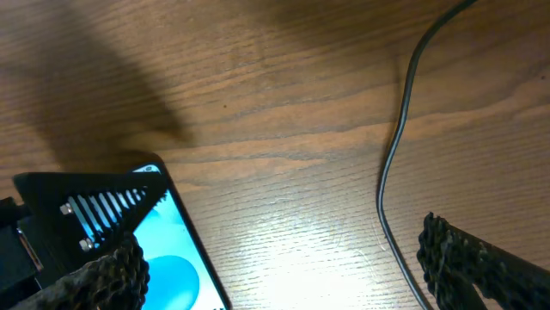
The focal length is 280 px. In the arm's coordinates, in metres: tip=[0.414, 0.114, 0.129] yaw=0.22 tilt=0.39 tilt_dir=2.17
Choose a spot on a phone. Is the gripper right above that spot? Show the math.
Phone: pixel (186, 288)
Going straight down, the gripper lands at: (298, 185)
Offset right in the image: about -0.097 m
Offset up in the image: about -0.093 m
Image right, in the arm's axes = (cos(yaw), sin(yaw)) = (cos(0.22), sin(0.22)) = (0.976, 0.218)
Image up, in the arm's axes = (-sin(yaw), cos(yaw)) = (-0.218, 0.976)
Move = offset right * image right + offset up * image up = -0.097 * (0.976, 0.218) + (-0.093) * (-0.218, 0.976) = (-0.074, -0.112) m
New position = tip + move = (0.414, 0.114) + (-0.074, -0.112) = (0.340, 0.002) m
Length of the move = sqrt((-0.074)^2 + (-0.112)^2) = 0.134 m
Lined up (within 0.02 m)? 0.134 >= 0.02, so no
